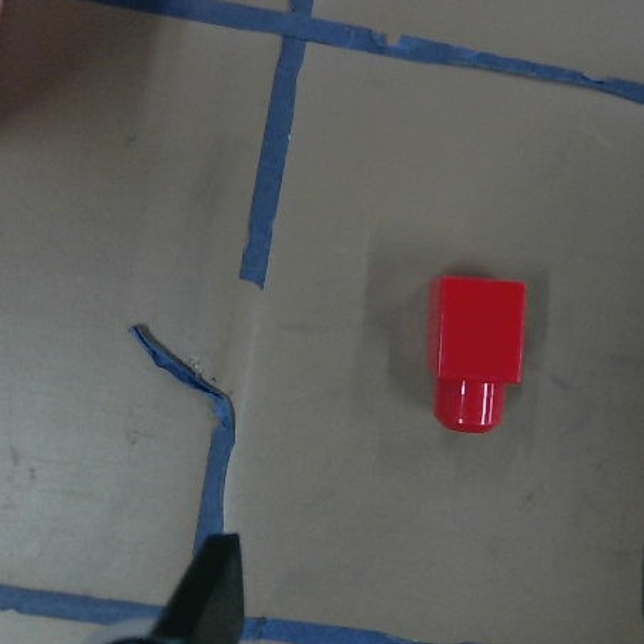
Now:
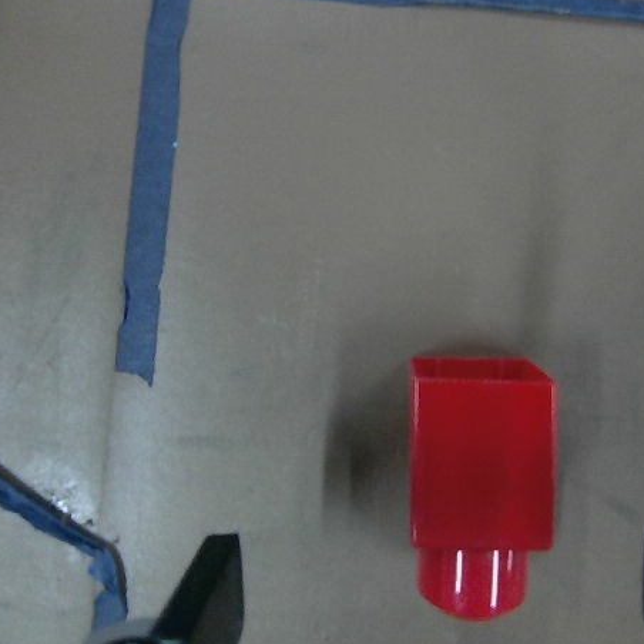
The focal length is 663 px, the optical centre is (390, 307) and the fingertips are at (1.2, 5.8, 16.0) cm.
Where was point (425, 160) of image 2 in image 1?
[445, 158]
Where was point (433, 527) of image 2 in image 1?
[450, 365]
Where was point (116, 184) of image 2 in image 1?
[249, 159]
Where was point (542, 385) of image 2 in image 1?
[517, 283]
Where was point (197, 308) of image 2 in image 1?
[295, 240]
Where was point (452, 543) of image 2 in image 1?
[460, 375]
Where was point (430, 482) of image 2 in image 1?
[450, 337]
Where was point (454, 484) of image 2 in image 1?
[463, 338]
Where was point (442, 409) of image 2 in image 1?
[458, 294]
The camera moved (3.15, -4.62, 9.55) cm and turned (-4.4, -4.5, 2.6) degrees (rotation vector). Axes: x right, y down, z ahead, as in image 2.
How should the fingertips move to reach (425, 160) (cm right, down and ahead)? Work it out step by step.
Same point in image 1: (445, 158)
Lens distortion: small
With the camera's turn undone = (445, 158) rotated by (4.4, 4.5, -2.6) degrees = (491, 98)
Disparity in x = 491 − 425 = 66 px
Pixels from centre = 491 − 390 = 101 px
Depth = (focal length × move right − pixels from centre × move ahead) ÷ disparity = (663 × 3.15 − 101 × 9.55) ÷ 66 = (2088.45 − 964.55) ÷ 66 = 1123.9 ÷ 66 = 17.0 cm
Right of the camera = (x − centre x) × depth ÷ focal length = (425 − 390) × 17.0 ÷ 663 = 0.9 cm
Down from the camera = (y − centre y) × depth ÷ focal length = (160 − 307) × 17.0 ÷ 663 = -3.8 cm
From the fingertips = (right, down, depth) − fingertips = (0.9, -3.8, 17.0) − (1.2, 5.8, 16.0) = (-0.3, -9.6, 1.0) cm
Is that point where the fingertips would close? no
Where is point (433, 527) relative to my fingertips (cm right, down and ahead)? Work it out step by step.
Same point in image 1: (450, 365)
Lens distortion: small
With the camera's turn undone = (450, 365) rotated by (4.4, 4.5, -2.6) degrees = (504, 310)
Disparity in y = 310 − 527 = -217 px
Pixels from centre = 310 − 307 = 3 px
Depth = (focal length × move down − pixels from centre × move ahead) ÷ disparity = (663 × (-4.62) − 3 × 9.55) ÷ (-217) = (-3063.06 − 28.65) ÷ (-217) = -3091.71 ÷ (-217) = 14.2 cm
Right of the camera = (x − centre x) × depth ÷ focal length = (433 − 390) × 14.2 ÷ 663 = 0.9 cm
Down from the camera = (y − centre y) × depth ÷ focal length = (527 − 307) × 14.2 ÷ 663 = 4.7 cm
From the fingertips = (right, down, depth) − fingertips = (0.9, 4.7, 14.2) − (1.2, 5.8, 16.0) = (-0.3, -1.1, -1.8) cm
Is that point where the fingertips would close? maybe
